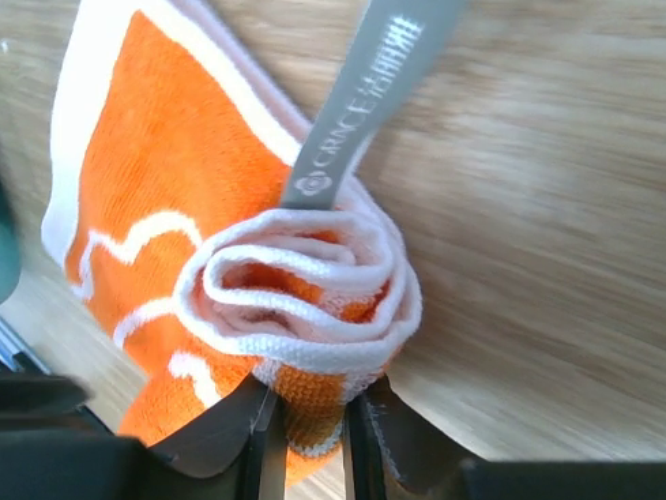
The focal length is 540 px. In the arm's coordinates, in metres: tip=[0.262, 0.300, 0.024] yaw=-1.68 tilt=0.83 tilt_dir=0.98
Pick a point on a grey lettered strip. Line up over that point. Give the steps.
Grey lettered strip: pixel (372, 83)
Going straight down, the gripper lands at: (346, 345)
Offset right in the picture ≈ 0.017 m
Offset up in the picture ≈ 0.075 m
Picture right, in the arm's axes = (cos(yaw), sin(yaw)) = (cos(-1.68), sin(-1.68)) = (-0.109, -0.994)
Picture up, in the arm's axes = (-sin(yaw), cos(yaw)) = (0.994, -0.109)
Move = offset right * picture right + offset up * picture up = 0.017 * (-0.109, -0.994) + 0.075 * (0.994, -0.109) = (0.073, -0.025) m
Target = tip + move = (0.262, 0.300) + (0.073, -0.025) = (0.335, 0.275) m
Length of the move = sqrt(0.073^2 + (-0.025)^2) = 0.077 m
Lined up before the move (within 0.02 m)? 0.077 >= 0.02, so no
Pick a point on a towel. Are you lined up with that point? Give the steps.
Towel: pixel (149, 177)
Going straight down, the gripper lands at: (346, 345)
Offset right in the picture ≈ -0.061 m
Offset up in the picture ≈ 0.042 m
Picture right, in the arm's axes = (cos(yaw), sin(yaw)) = (cos(-1.68), sin(-1.68)) = (-0.109, -0.994)
Picture up, in the arm's axes = (-sin(yaw), cos(yaw)) = (0.994, -0.109)
Move = offset right * picture right + offset up * picture up = -0.061 * (-0.109, -0.994) + 0.042 * (0.994, -0.109) = (0.048, 0.056) m
Target = tip + move = (0.262, 0.300) + (0.048, 0.056) = (0.310, 0.356) m
Length of the move = sqrt(0.048^2 + 0.056^2) = 0.074 m
Lined up (within 0.02 m)? 0.074 >= 0.02, so no
